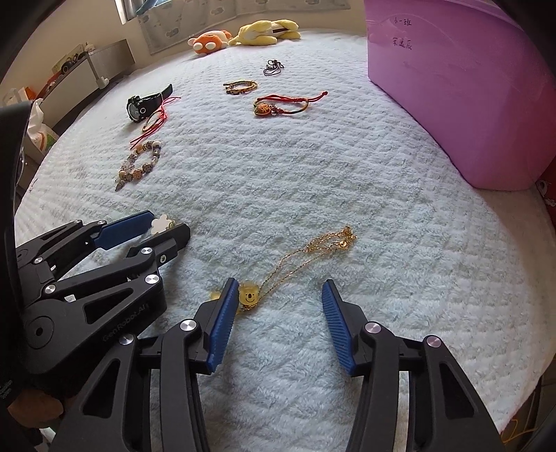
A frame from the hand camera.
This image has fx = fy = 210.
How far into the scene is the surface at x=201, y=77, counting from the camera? That's 0.346 m.
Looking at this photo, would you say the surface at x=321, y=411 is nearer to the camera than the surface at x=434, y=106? Yep.
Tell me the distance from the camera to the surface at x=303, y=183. 0.156 m or so.
